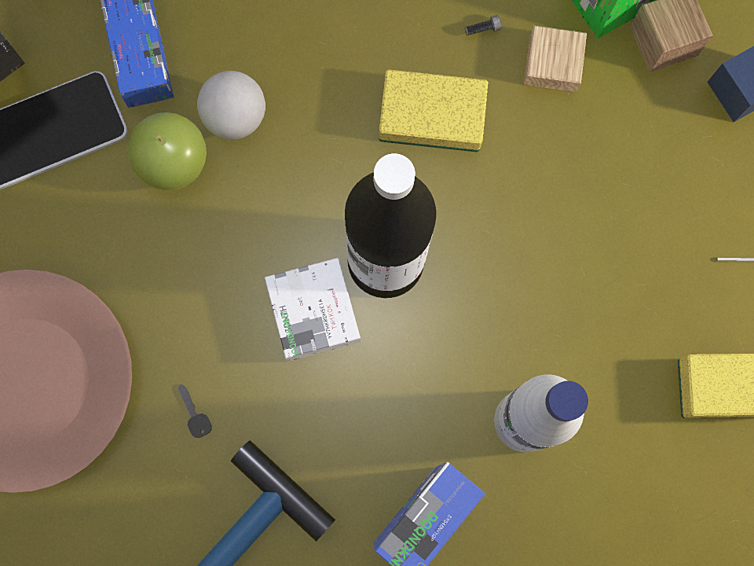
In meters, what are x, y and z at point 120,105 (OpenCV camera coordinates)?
(-0.261, -0.180, 1.128)

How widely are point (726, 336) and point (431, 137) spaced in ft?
1.15

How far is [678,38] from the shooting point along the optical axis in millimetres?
1092

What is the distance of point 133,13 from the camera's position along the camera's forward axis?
3.615 feet

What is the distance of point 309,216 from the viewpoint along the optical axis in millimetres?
1108

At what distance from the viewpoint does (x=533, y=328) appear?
1090 millimetres

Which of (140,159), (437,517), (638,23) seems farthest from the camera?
(638,23)

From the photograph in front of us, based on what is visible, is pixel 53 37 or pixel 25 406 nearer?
pixel 25 406

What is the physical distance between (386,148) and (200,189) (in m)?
0.19

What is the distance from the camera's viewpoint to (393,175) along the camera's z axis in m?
0.81

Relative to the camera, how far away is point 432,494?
0.89 meters

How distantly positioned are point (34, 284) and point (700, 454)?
66.4 cm

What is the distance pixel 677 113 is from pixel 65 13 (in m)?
0.64

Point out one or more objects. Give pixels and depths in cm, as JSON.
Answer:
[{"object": "block", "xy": [670, 32], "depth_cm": 109.3}, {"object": "box", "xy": [312, 310], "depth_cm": 106.1}]

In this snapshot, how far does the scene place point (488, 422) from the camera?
1072 mm

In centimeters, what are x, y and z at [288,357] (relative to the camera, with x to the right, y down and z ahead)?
(-8.4, 7.0, 105.3)

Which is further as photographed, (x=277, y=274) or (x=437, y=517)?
(x=277, y=274)

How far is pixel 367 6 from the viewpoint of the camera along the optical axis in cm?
115.2
